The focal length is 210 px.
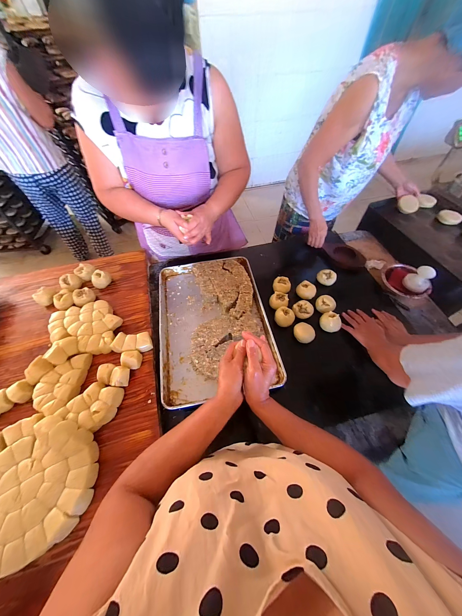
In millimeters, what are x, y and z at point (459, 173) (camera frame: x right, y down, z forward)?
(1613, -947, 1498)

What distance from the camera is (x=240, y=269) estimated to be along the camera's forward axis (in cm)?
93.4

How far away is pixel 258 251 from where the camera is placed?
1.258 m

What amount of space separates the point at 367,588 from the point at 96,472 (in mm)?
651

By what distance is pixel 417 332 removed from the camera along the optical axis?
0.852 meters

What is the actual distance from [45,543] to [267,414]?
1.951ft

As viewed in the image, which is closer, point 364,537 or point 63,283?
point 364,537

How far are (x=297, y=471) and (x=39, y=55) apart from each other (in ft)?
7.570

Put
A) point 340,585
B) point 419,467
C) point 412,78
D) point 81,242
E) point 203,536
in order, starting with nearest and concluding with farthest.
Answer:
point 340,585, point 203,536, point 419,467, point 412,78, point 81,242

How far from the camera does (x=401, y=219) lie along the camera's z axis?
113.8cm

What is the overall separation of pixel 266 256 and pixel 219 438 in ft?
3.106

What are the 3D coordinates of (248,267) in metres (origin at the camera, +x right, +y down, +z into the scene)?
(0.080, -0.189, 0.996)

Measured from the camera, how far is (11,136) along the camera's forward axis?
1.141 metres

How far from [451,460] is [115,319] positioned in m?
1.004

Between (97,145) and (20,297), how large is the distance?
28.18 inches

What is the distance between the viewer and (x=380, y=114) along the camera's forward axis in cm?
72.7

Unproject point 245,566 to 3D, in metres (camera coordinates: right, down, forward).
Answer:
(0.013, 0.239, 0.196)

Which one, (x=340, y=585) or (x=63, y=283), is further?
(x=63, y=283)

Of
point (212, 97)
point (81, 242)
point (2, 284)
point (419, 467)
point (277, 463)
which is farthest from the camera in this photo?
point (81, 242)

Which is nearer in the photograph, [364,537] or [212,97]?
[364,537]

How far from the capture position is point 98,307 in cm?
80.6

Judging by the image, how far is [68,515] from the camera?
0.496 meters

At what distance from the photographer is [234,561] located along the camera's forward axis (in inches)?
7.76
